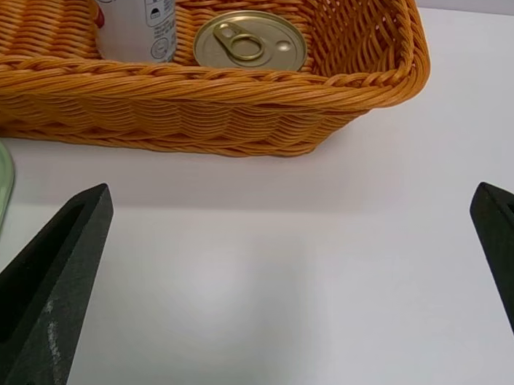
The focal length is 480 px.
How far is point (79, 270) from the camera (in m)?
0.10
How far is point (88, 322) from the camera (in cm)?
24.0
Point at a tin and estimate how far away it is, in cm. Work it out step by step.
Position in the image: (247, 40)
Edge pixels: (195, 37), (306, 42)
Apparent size = sqrt((306 - 195)^2 + (42 - 37)^2) = 111 px
True size ≈ 6.7 cm
Distance from the camera = focal length * true size / apparent size = 480 * 6.7 / 111 = 29.0 cm
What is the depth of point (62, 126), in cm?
27.8
